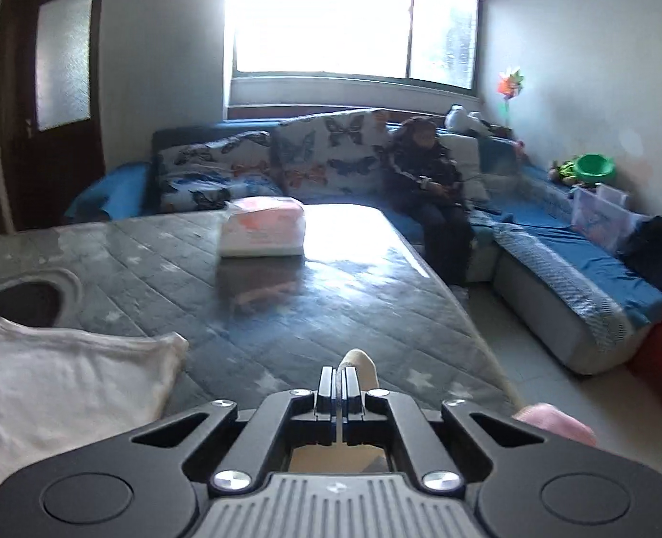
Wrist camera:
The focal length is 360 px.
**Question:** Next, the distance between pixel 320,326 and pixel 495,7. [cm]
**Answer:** roughly 319.8 cm

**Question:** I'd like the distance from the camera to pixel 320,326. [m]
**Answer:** roughly 0.346 m

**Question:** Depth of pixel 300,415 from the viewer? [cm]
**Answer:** roughly 9.6 cm

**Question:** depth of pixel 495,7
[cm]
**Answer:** roughly 214.9 cm

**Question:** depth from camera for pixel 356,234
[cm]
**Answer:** roughly 55.2 cm

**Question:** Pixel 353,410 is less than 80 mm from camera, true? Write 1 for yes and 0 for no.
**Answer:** 0

